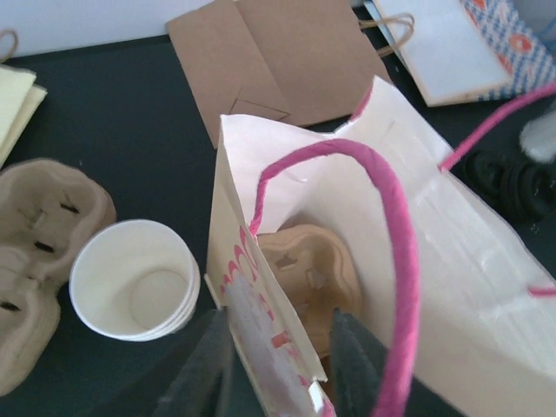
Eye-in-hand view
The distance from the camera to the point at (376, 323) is 0.309 metres.
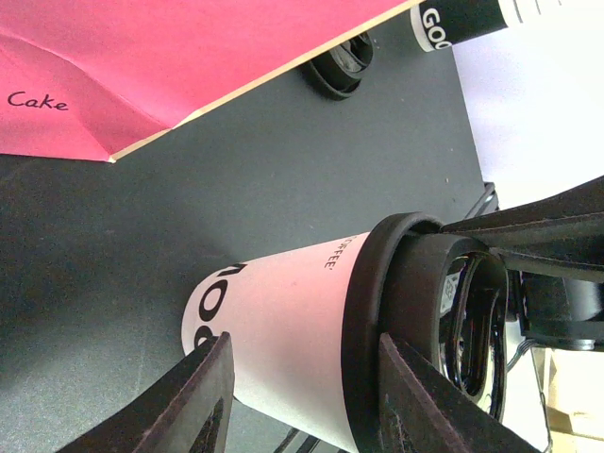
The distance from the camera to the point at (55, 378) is 0.132 metres.
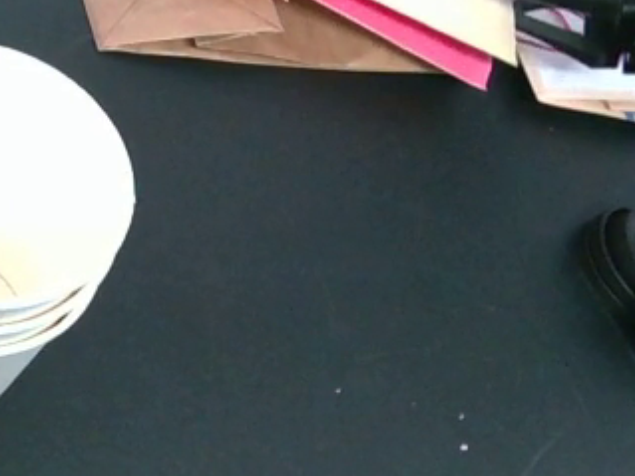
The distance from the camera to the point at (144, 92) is 0.446 metres.
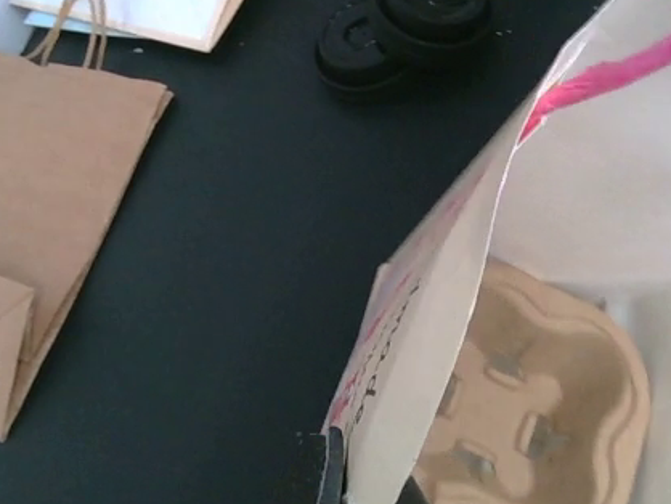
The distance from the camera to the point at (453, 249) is 0.089 metres.
